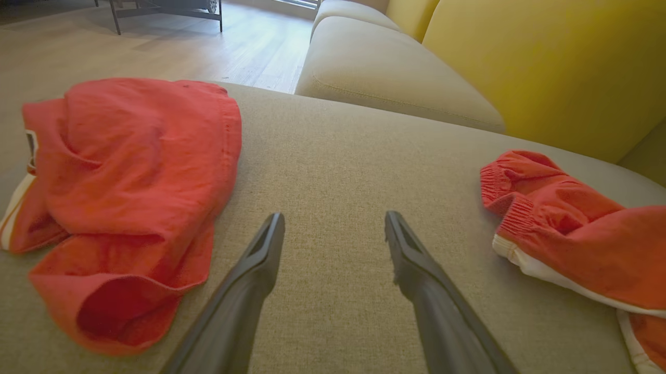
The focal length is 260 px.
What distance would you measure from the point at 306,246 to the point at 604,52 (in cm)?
76.8

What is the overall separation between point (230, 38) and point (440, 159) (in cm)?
214.8

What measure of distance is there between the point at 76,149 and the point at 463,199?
0.32 m

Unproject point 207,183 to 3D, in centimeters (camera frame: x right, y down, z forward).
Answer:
(-8.5, -1.0, 17.0)

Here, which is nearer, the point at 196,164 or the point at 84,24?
the point at 196,164

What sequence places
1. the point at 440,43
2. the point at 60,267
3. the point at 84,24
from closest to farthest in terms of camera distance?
1. the point at 60,267
2. the point at 440,43
3. the point at 84,24

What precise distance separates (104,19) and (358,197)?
2.47m

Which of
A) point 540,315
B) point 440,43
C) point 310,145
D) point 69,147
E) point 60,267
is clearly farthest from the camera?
point 440,43

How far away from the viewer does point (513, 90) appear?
713 mm

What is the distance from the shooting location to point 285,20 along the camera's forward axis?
280.8cm

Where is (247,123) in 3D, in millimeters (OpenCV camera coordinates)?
(-101, -88, 296)

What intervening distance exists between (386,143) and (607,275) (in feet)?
0.77

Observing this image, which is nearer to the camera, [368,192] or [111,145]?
[111,145]

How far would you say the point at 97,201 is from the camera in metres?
0.14

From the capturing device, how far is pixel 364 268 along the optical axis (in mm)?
185

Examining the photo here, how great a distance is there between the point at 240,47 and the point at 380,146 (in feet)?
6.28

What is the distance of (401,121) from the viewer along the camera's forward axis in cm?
39.5

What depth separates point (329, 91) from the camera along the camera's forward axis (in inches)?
23.11

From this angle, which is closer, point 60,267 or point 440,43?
point 60,267

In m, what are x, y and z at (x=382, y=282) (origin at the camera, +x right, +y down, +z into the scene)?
(0.034, 0.060, 0.180)

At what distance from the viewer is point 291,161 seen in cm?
25.2

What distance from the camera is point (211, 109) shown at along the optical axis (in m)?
0.22

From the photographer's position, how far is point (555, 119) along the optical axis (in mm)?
605
